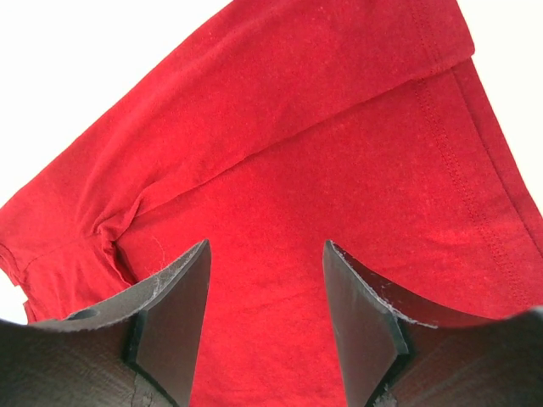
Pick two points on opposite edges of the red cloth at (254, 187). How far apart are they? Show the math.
Physical size ~ 29.2 cm
Opposite edges: (181, 45), (333, 339)
Size in pixels = sqrt((333 - 181)**2 + (339 - 45)**2) = 331 px
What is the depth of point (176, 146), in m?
0.311
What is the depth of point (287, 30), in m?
0.246
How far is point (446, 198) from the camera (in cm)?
22.9
